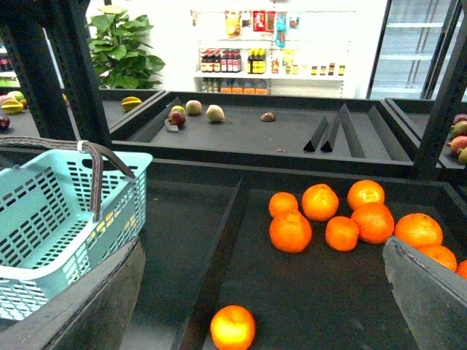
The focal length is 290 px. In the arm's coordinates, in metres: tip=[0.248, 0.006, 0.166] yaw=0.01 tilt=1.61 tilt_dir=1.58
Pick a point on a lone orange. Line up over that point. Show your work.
Lone orange: at (232, 328)
Spot straight below the gripper: below the image
Error right in the image ≈ -0.021 m
Error up in the image ≈ 0.217 m
Image right, in the arm's axes = (cos(yaw), sin(yaw)) = (cos(0.01), sin(0.01)) = (1.000, 0.010)
Image up, in the arm's axes = (-sin(yaw), cos(yaw)) = (-0.010, 1.000)
Move = error right · image right + error up · image up = -0.021 · (1.000, 0.010) + 0.217 · (-0.010, 1.000) = (-0.023, 0.217) m
Target = tip + move = (0.248, 0.006) + (-0.023, 0.217) = (0.225, 0.223) m
Length of the move = √((-0.023)² + 0.217²) = 0.218 m
Lined up before moving (within 0.02 m)? 0.218 ≥ 0.02, so no
